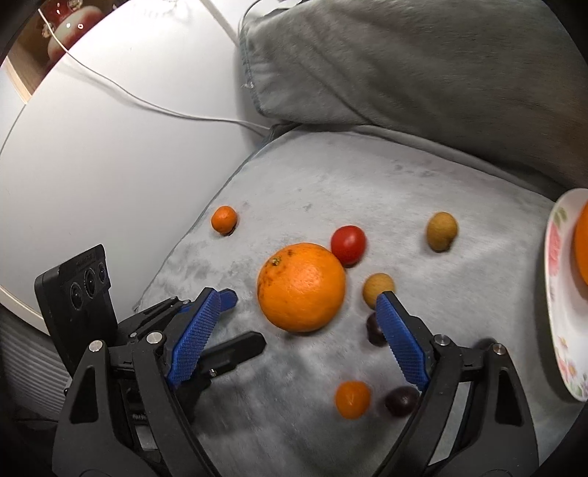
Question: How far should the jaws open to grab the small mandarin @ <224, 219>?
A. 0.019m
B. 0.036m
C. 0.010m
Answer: B

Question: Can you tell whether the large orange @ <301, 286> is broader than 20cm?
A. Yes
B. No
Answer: B

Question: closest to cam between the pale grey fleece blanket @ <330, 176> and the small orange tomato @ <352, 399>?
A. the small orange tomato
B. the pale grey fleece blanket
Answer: A

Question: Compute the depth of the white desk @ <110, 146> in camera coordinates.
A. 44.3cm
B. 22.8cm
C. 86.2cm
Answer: B

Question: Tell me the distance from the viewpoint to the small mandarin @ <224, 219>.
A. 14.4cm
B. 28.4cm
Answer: B

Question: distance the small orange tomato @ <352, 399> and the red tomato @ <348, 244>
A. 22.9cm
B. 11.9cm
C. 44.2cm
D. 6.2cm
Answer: B

